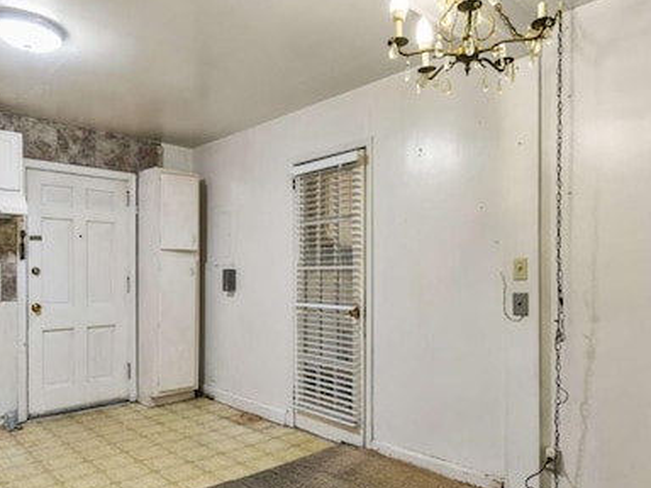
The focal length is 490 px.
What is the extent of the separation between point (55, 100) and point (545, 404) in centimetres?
393

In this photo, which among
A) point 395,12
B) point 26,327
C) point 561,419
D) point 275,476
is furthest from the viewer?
point 26,327

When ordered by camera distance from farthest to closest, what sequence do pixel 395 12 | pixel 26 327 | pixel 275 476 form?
pixel 26 327 > pixel 275 476 > pixel 395 12

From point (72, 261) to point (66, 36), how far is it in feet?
7.43

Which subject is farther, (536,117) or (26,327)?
(26,327)

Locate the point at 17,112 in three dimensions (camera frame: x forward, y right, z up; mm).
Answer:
(4118, -2510, 1061)

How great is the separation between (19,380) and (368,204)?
323 cm

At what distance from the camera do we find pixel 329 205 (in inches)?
147

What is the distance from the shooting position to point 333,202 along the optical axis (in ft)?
12.1

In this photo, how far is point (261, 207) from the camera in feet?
14.2

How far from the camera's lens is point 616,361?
2315 millimetres

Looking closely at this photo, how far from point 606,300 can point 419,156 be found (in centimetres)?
139

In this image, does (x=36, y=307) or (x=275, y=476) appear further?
(x=36, y=307)

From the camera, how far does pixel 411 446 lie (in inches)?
123

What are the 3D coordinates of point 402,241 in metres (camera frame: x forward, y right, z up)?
(3.26, 0.51, 0.01)

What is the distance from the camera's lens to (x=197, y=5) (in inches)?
97.1

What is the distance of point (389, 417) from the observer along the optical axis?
3.27m

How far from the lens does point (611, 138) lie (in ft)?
7.84

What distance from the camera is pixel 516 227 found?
105 inches

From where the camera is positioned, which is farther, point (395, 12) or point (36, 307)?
point (36, 307)

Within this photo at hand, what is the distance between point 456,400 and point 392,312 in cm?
70

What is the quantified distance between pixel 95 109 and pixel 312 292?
2.26 metres

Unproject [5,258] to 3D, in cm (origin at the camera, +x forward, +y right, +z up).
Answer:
(406, -262, -13)
